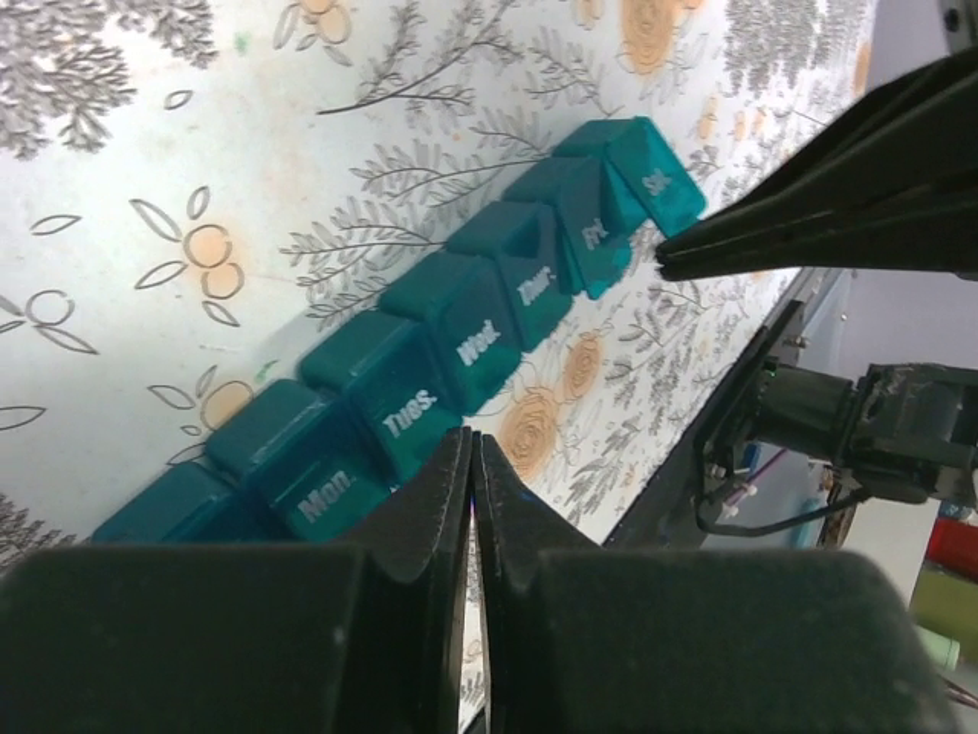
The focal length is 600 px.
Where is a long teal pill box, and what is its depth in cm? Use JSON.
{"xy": [294, 451], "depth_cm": 12.7}
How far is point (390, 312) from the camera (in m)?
0.15
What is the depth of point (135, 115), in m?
0.11
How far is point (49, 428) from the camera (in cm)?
11.2
